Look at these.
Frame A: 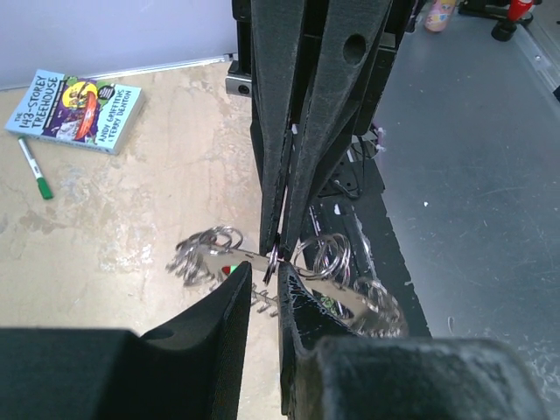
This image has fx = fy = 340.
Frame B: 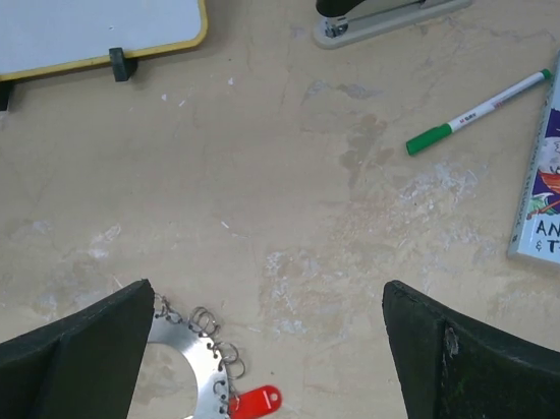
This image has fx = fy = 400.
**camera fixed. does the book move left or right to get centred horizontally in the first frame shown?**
right

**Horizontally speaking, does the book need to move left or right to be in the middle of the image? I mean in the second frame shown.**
left

